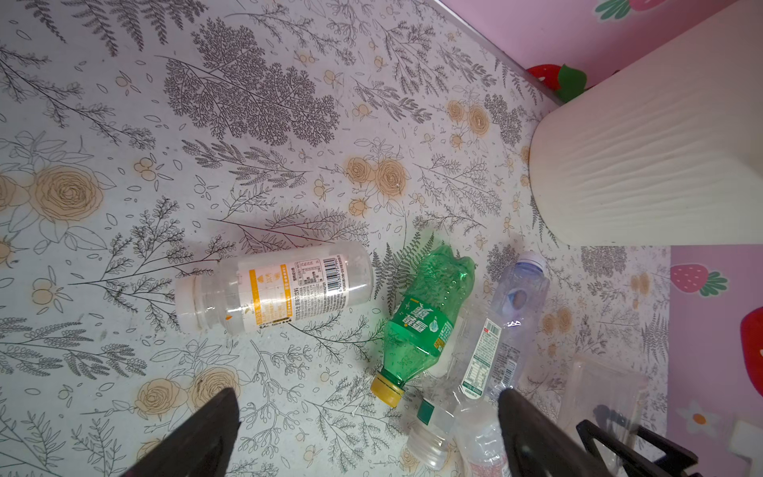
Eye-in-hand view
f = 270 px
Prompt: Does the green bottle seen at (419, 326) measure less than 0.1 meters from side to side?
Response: yes

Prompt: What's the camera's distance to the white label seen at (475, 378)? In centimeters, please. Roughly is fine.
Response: Around 28 centimeters.

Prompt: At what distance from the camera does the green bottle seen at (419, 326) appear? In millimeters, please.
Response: 255 millimeters or so.

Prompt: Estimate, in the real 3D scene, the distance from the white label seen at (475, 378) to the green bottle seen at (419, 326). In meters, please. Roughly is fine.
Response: They're about 0.09 meters apart.

